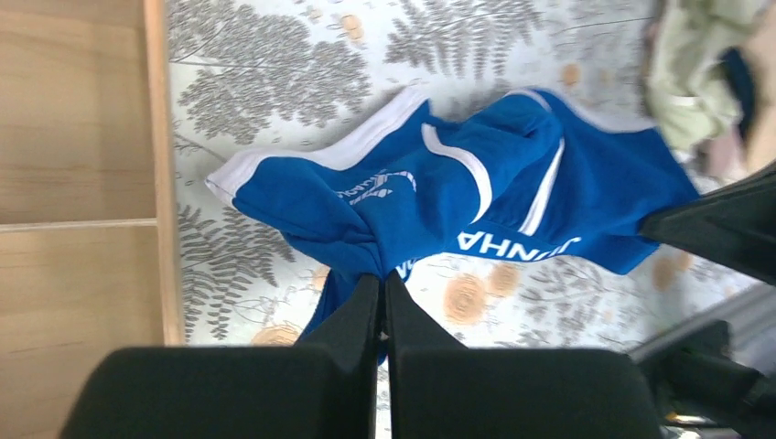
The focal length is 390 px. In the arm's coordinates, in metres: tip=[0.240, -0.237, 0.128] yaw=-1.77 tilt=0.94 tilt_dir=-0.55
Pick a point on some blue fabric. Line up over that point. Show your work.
Blue fabric: at (370, 215)
Going straight down, the gripper lands at: (306, 248)
Offset right in the image: about 0.003 m
Offset up in the image: about 0.022 m
Image right, in the arm's axes = (cos(yaw), sin(yaw)) = (cos(-1.77), sin(-1.77)) = (-0.198, -0.980)
Image up, in the arm's axes = (-sin(yaw), cos(yaw)) = (0.980, -0.198)
Move = offset right * image right + offset up * image up = 0.003 * (-0.198, -0.980) + 0.022 * (0.980, -0.198) = (0.021, -0.007) m
Target = tip + move = (0.240, -0.237) + (0.021, -0.007) = (0.261, -0.244) m
Length of the move = sqrt(0.021^2 + (-0.007)^2) = 0.022 m
Lined up before moving (within 0.02 m)? 0.022 >= 0.02, so no
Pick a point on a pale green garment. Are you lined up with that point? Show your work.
Pale green garment: at (706, 26)
Going straight down, the gripper lands at: (306, 248)
Offset right in the image: about 0.381 m
Offset up in the image: about 0.211 m
Image right, in the arm's axes = (cos(yaw), sin(yaw)) = (cos(-1.77), sin(-1.77)) = (-0.198, -0.980)
Image up, in the arm's axes = (-sin(yaw), cos(yaw)) = (0.980, -0.198)
Move = offset right * image right + offset up * image up = 0.381 * (-0.198, -0.980) + 0.211 * (0.980, -0.198) = (0.131, -0.415) m
Target = tip + move = (0.240, -0.237) + (0.131, -0.415) = (0.371, -0.652) m
Length of the move = sqrt(0.131^2 + (-0.415)^2) = 0.435 m
Lined up (within 0.02 m)? 0.435 >= 0.02, so no
